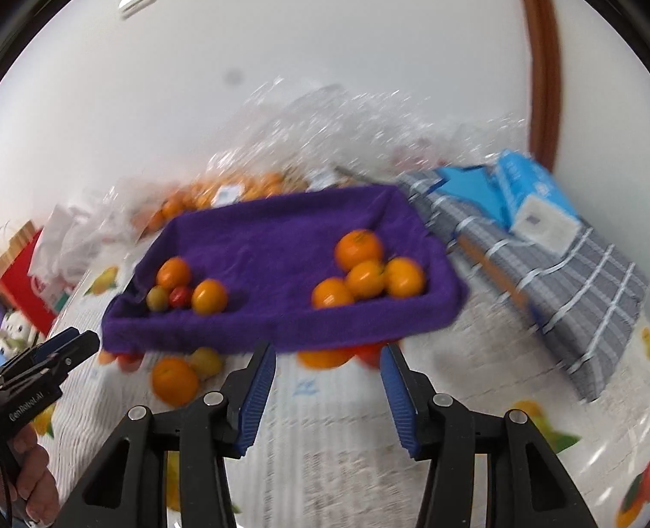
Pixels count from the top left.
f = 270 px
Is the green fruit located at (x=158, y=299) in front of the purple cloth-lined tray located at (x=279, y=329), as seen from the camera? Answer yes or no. No.
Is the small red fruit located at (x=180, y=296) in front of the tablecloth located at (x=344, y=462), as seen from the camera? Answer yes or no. No.
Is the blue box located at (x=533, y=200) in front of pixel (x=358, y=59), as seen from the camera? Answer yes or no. Yes.
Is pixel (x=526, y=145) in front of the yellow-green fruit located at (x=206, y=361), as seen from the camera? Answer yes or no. No.
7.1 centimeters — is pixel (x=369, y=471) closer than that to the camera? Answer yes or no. No.
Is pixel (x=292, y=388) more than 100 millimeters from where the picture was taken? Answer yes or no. Yes.
